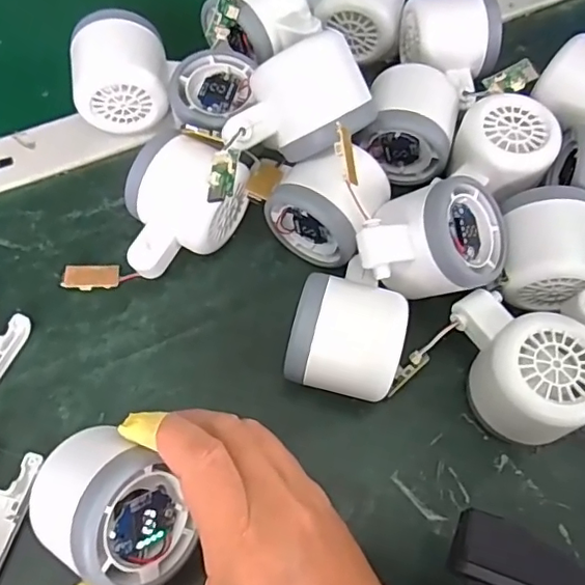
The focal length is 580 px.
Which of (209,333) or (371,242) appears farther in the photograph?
(209,333)

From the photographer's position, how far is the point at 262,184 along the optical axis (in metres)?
0.338

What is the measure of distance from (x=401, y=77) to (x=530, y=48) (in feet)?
0.467

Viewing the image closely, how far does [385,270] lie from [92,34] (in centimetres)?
23.2

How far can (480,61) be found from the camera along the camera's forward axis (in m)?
0.383

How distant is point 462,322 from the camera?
312 millimetres

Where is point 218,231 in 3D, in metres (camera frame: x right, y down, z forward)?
(-0.044, -0.036, 0.340)

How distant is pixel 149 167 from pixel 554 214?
0.724 feet

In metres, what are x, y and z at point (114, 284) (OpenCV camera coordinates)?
(-0.107, -0.005, 0.348)

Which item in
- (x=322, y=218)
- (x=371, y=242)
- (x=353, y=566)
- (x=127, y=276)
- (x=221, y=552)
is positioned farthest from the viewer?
(x=127, y=276)

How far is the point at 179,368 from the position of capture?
331mm

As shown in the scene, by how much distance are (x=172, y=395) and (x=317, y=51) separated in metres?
0.202

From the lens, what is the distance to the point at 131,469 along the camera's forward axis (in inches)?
8.99

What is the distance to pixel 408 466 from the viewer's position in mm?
309

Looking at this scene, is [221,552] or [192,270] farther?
[192,270]

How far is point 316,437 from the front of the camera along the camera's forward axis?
320 mm

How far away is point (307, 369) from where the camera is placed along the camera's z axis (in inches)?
11.29

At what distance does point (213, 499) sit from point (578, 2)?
1.515 feet

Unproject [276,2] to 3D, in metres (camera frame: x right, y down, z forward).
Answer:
(-0.010, -0.189, 0.378)

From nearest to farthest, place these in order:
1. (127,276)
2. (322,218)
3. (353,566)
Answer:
(353,566) < (322,218) < (127,276)

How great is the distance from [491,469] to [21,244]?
0.999 ft

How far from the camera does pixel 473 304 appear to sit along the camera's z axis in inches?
12.20
